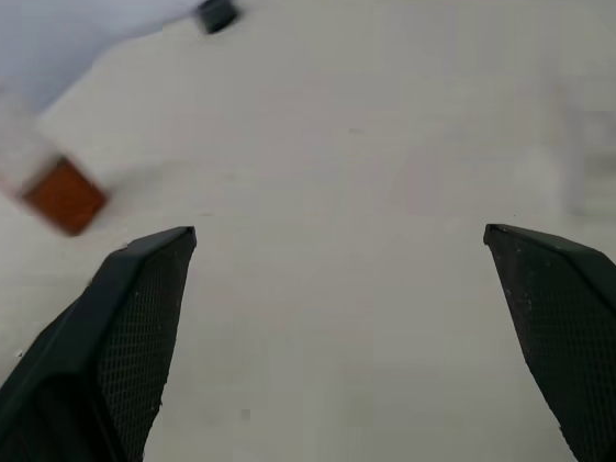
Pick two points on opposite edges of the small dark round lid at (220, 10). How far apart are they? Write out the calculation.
Physical size: about 5.1 cm
Edge pixels: (200, 22), (232, 4)
Size in pixels = sqrt((232 - 200)^2 + (22 - 4)^2) = 37 px
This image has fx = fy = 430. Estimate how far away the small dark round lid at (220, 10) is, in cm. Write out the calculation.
Distance = focal length * physical size / size in pixels = 430 * 5.1 / 37 = 59.3 cm
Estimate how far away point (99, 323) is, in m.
0.061
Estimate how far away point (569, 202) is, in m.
0.202
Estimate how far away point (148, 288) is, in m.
0.073
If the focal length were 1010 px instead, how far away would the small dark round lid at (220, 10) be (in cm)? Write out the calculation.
Distance = focal length * physical size / size in pixels = 1010 * 5.1 / 37 = 139.2 cm
